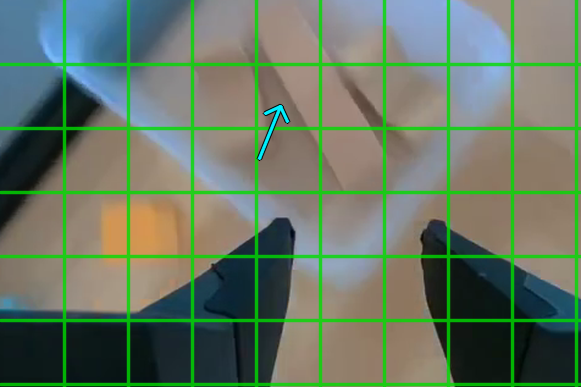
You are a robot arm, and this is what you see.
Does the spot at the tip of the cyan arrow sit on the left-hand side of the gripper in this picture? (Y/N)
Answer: Y.
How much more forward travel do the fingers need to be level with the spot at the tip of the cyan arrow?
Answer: 0.127 m.
